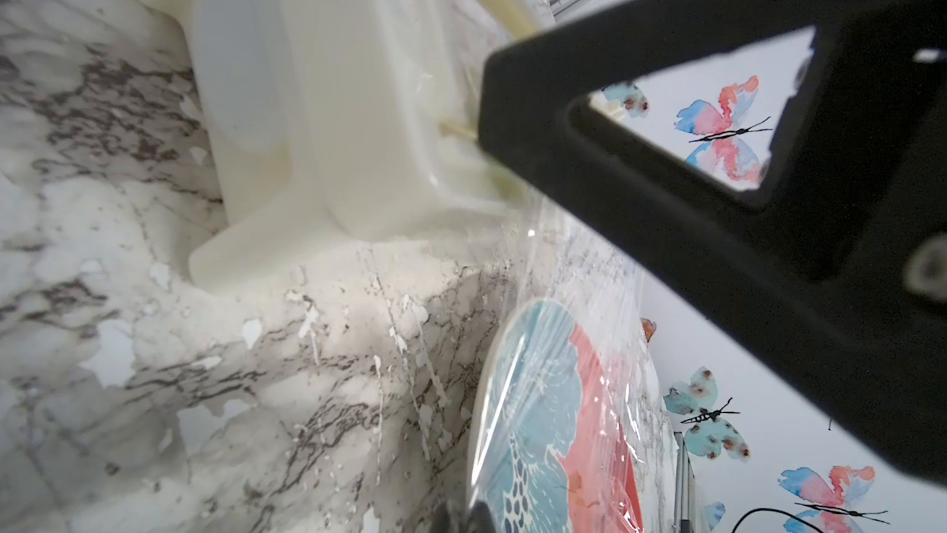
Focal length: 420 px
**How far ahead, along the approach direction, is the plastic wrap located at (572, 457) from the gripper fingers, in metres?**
Projected onto the approach axis, the distance from the fingertips to the plastic wrap located at (572, 457) comes to 0.116 m.

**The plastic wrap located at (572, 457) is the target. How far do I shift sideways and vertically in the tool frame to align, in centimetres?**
The alignment correction needed for the plastic wrap located at (572, 457) in the gripper's frame is 7.2 cm to the right and 11.2 cm down.

